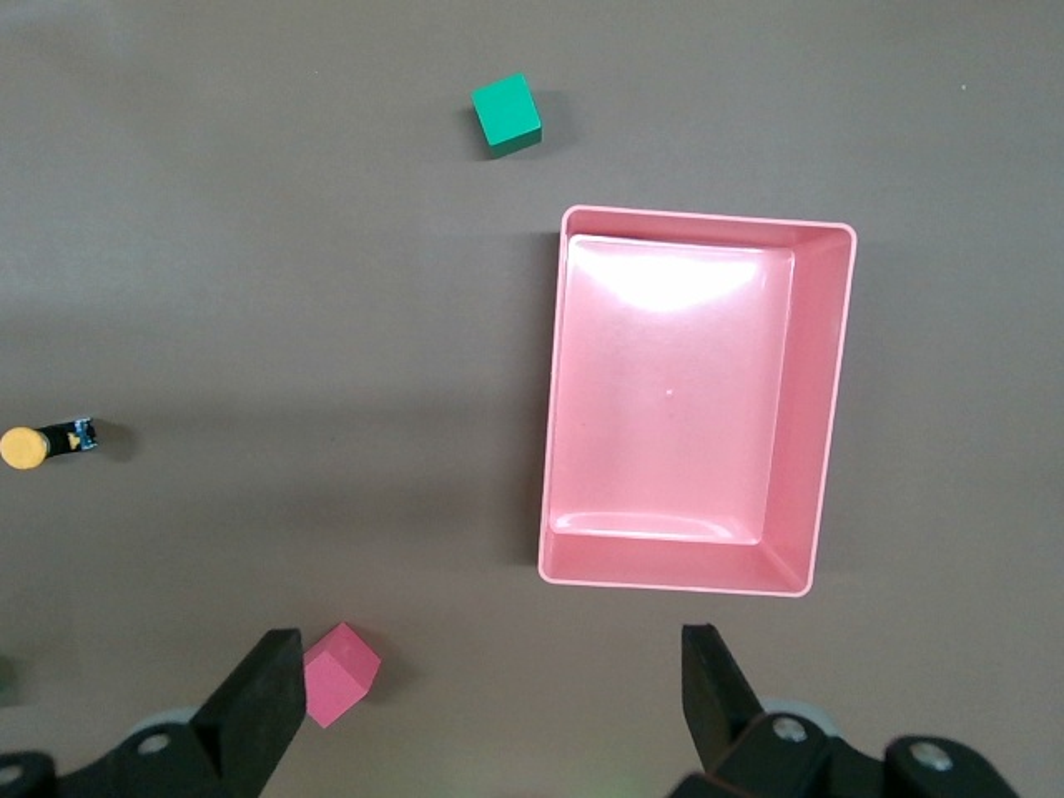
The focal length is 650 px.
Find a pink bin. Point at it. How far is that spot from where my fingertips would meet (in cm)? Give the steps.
Where the fingertips would meet: pixel (493, 635), depth: about 16.4 cm
Pink bin: pixel (832, 399), depth: about 54.5 cm
Forward = object depth - fingertip depth = 54.5 - 16.4 = 38.1 cm
Right of the fingertips: about 26.2 cm
Down from the fingertips: about -6.1 cm
Distance = sqrt(forward^2 + right^2 + down^2) = sqrt(38.1^2 + 26.2^2 + (-6.1)^2) = 46.6 cm
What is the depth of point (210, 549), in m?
0.672
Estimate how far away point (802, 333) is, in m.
0.603
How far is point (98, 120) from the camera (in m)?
0.610
